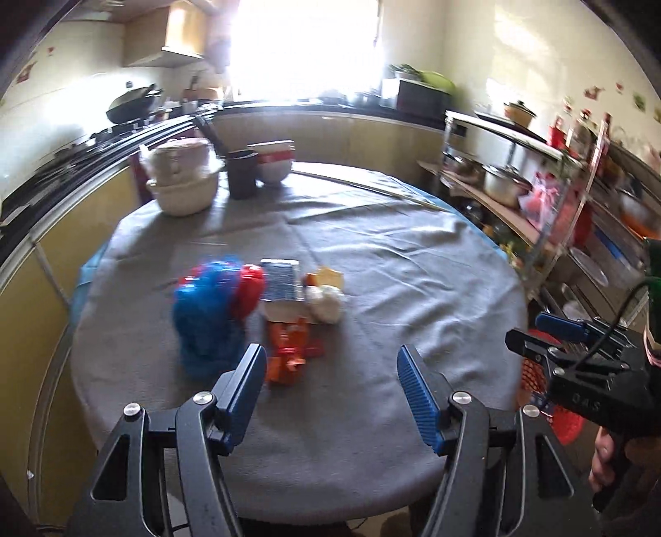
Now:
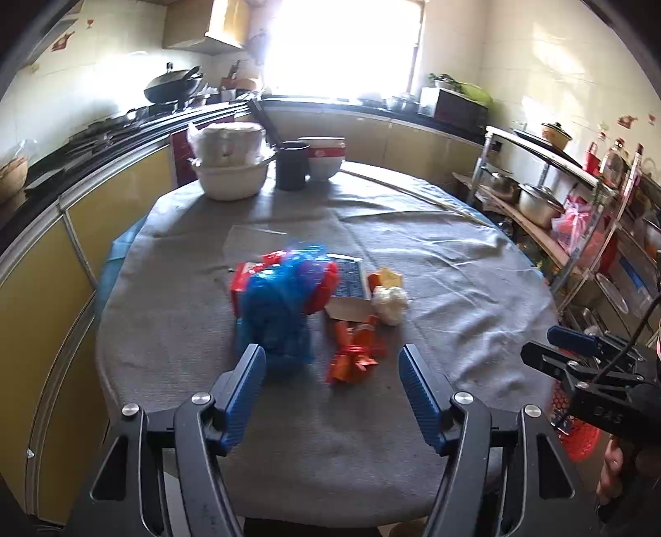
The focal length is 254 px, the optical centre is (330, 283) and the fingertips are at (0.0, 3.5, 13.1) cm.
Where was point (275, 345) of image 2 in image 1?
[208, 351]
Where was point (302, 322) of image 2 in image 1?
[232, 329]
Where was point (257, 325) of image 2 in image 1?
[189, 335]
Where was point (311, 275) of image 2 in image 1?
[226, 284]
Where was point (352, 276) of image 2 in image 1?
[285, 279]
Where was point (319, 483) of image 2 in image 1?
[257, 481]
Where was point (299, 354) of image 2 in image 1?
[231, 358]
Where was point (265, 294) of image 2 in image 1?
[186, 306]
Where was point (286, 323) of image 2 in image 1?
[209, 331]
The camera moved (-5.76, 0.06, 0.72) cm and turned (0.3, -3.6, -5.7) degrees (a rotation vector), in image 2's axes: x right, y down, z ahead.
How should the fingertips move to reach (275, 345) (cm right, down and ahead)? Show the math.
Match in image 1: (208, 351)
Lens distortion: too large to triangulate
Depth by eye ≈ 19.9 cm
Right of the camera ≈ -4.4 cm
Down from the camera ≈ 5.0 cm
Offset = (right, down, depth) − fingertips = (-4.4, 5.0, 19.9) − (0.0, 3.5, 13.1) = (-4.4, 1.5, 6.8) cm
Between the fingers? no
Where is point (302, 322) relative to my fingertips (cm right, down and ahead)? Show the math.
Match in image 1: (232, 329)
Lens distortion: too large to triangulate
Depth by eye ≈ 20.4 cm
Right of the camera = (x − centre x) × depth ÷ focal length = (302 − 330) × 20.4 ÷ 254 = -2.2 cm
Down from the camera = (y − centre y) × depth ÷ focal length = (322 − 283) × 20.4 ÷ 254 = 3.1 cm
Offset = (right, down, depth) − fingertips = (-2.2, 3.1, 20.4) − (0.0, 3.5, 13.1) = (-2.2, -0.4, 7.3) cm
Between the fingers? no
